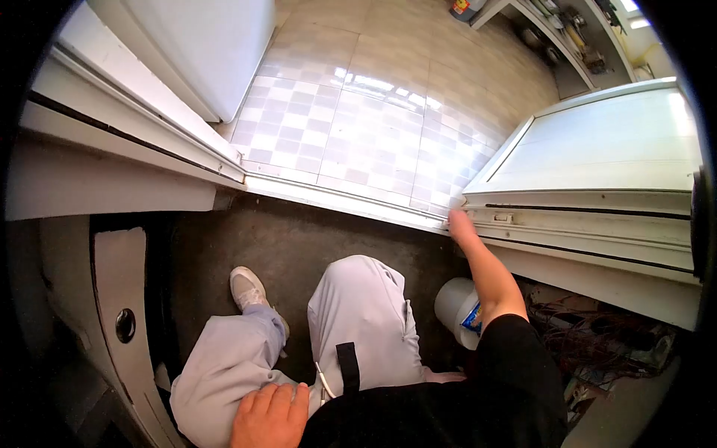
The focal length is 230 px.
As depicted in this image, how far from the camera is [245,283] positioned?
0.58m

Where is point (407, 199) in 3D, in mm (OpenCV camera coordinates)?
(158, -79, 721)

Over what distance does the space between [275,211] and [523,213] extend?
26.87 inches

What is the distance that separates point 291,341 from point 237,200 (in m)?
0.50

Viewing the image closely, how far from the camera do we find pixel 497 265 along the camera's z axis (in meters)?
0.40

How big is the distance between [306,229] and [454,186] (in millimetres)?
520

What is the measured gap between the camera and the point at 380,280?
40.2cm

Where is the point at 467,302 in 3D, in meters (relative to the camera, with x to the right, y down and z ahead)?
(0.322, 0.228, 0.593)

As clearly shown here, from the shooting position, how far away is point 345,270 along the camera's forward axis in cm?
40.5

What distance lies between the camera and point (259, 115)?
0.61 m

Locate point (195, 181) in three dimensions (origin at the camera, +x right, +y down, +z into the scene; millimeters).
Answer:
(-315, -83, 363)

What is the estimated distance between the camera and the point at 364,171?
2.259 feet

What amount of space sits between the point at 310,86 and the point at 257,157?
0.934 feet

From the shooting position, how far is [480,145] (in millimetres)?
781

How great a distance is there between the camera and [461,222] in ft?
1.98

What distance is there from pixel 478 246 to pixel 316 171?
19.20 inches

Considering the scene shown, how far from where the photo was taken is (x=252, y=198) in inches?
24.17
